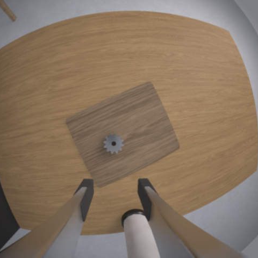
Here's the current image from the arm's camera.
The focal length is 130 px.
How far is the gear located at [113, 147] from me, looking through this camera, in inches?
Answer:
13.2 in or so.
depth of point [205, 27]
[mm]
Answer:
Looks like 418 mm.
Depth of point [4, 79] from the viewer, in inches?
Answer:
Depth: 11.8 in.
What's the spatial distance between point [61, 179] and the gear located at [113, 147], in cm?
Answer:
19.6 cm
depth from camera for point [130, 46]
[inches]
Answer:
Estimated at 14.4 in.
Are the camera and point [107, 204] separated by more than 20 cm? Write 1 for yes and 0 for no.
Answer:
1
